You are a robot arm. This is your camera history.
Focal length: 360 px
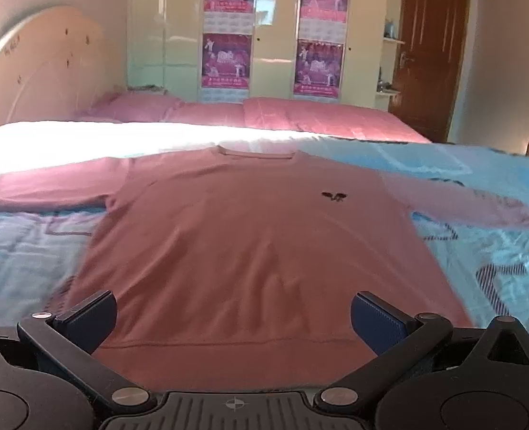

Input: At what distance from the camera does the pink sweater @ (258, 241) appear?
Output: The camera is 1.7 feet from the pink sweater @ (258, 241).
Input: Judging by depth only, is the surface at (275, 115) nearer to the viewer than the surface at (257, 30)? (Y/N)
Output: Y
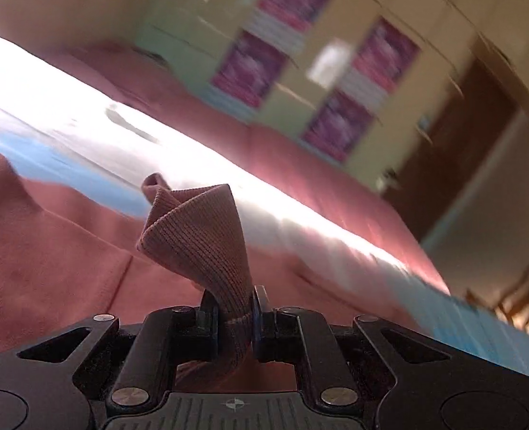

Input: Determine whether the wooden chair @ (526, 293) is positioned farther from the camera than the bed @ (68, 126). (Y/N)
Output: Y
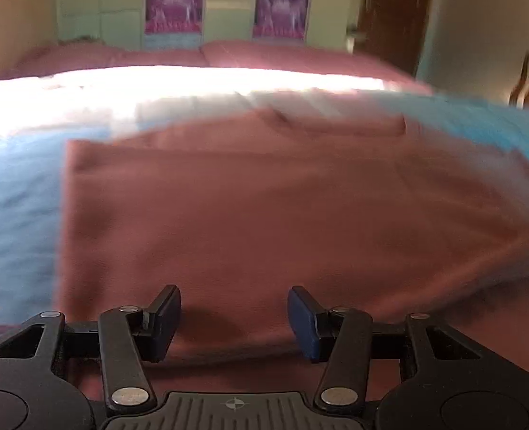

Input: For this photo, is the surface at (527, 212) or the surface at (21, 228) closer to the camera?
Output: The surface at (21, 228) is closest.
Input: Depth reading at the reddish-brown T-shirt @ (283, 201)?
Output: That's 0.7 feet.
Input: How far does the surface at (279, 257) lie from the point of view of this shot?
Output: I'd estimate 0.6 feet.
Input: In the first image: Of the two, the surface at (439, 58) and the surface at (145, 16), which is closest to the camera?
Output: Going with the surface at (145, 16).
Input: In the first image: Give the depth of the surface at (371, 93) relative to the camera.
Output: Close to 9.9 feet.
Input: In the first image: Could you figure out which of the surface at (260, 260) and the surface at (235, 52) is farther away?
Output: The surface at (235, 52), it's more distant.
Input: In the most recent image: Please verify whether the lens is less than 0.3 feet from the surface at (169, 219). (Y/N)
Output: N
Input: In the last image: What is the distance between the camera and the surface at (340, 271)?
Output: Close to 0.6 feet.
